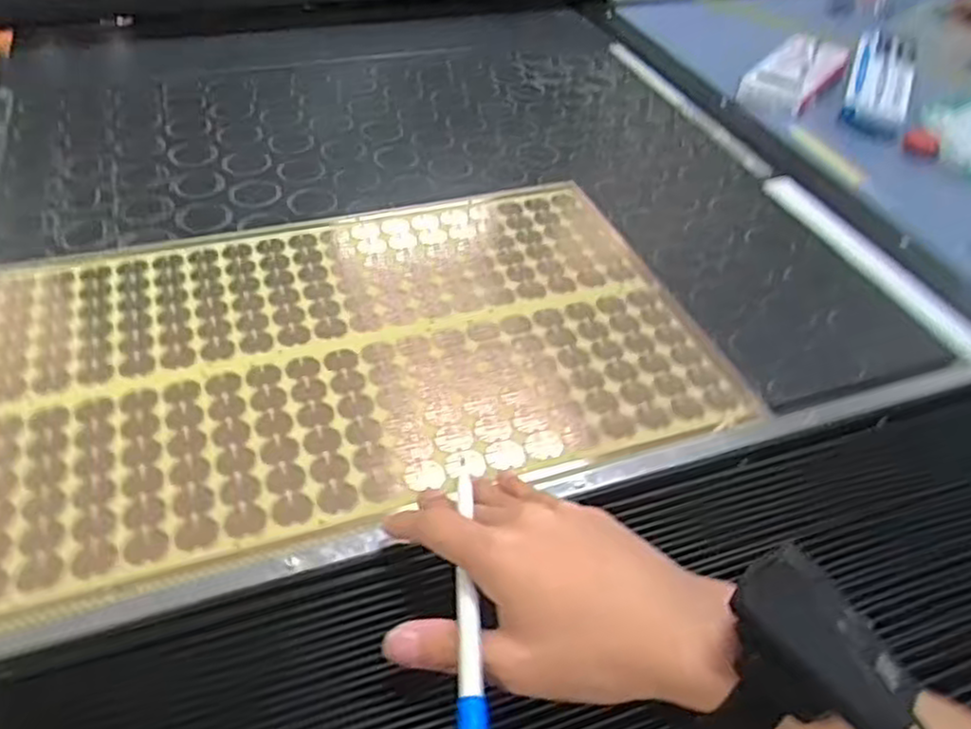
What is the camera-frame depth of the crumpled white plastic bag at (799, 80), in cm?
84.5
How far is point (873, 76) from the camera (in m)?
0.826
